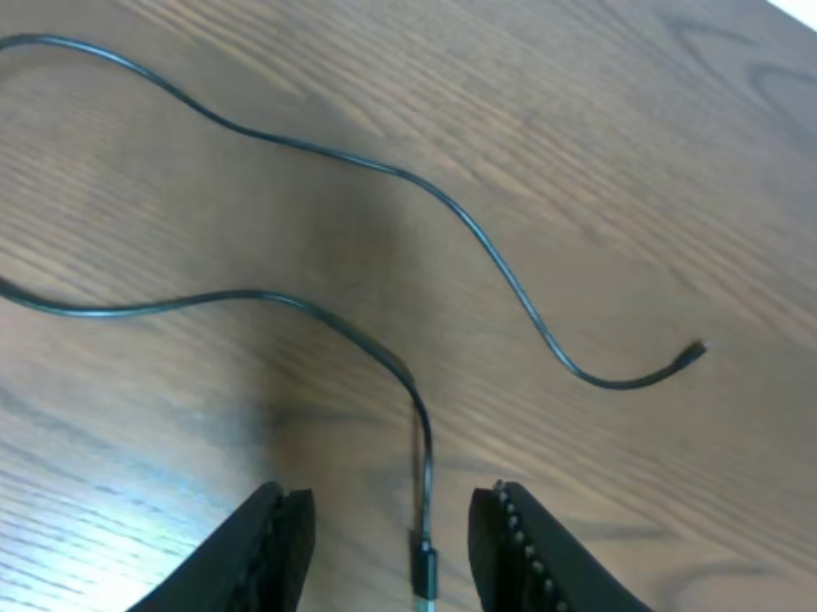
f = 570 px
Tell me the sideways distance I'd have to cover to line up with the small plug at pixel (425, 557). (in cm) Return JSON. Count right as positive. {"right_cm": 2.0}
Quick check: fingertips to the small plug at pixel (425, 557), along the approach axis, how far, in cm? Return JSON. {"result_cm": 16.2}
